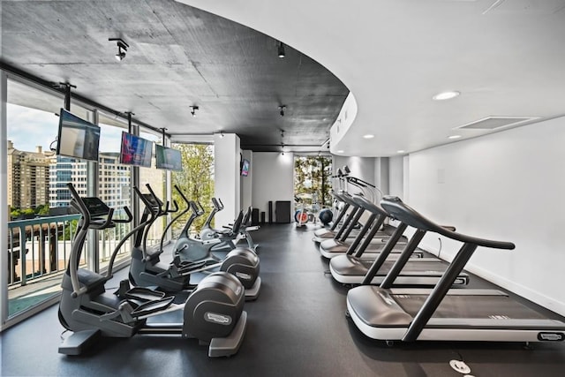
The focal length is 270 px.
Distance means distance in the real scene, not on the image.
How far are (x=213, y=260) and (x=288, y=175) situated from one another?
22.6ft

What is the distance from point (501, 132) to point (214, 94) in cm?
454

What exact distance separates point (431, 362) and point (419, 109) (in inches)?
100

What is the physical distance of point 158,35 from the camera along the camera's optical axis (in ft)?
8.43

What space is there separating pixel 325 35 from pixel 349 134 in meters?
3.21

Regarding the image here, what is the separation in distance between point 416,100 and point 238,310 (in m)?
2.73

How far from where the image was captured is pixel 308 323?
304cm

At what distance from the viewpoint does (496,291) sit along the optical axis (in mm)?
3445

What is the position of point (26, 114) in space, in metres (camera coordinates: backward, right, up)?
(-3.53, -3.34, 0.97)

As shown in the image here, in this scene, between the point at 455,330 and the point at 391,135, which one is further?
the point at 391,135

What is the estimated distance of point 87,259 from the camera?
14.9ft

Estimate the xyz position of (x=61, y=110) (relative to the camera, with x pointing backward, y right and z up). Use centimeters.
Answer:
(-313, -256, 90)

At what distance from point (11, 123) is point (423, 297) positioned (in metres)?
5.34

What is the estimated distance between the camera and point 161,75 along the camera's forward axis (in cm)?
355

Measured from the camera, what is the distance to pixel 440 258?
18.6ft

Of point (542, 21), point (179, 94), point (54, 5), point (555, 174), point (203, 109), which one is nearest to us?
point (542, 21)

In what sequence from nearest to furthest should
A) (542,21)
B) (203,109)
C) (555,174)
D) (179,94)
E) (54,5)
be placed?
(542,21)
(54,5)
(555,174)
(179,94)
(203,109)

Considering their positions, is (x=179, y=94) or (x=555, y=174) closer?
(x=555, y=174)

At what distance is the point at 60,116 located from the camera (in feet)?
10.3

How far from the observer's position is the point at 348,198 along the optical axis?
5.09 meters

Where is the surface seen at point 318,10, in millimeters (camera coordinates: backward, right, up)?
(-1380, 182, 909)

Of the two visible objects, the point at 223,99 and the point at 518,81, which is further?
the point at 223,99

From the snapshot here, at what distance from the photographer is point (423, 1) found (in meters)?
1.27
